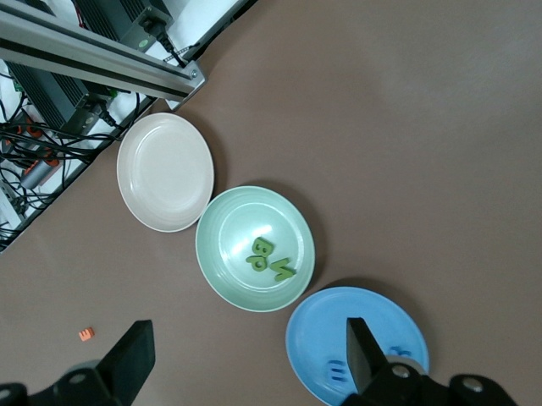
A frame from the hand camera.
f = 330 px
distance camera the spot at [221, 104]
Report lengths in centimeters. Answer: approximately 51.3 centimetres
Which of the two, the spot at [519, 329] or the spot at [207, 285], is further from the camera? Answer: the spot at [207, 285]
Does the camera see the spot at [110, 277] from a shorter distance than the spot at [346, 111]? Answer: no
Find the depth of the spot at [222, 222]. Report lengths in centimeters. Answer: approximately 53.2 centimetres
Tell me how far into the scene the spot at [492, 353] sits, measured from the camera. Report lengths in centimeters. Answer: approximately 42.6 centimetres
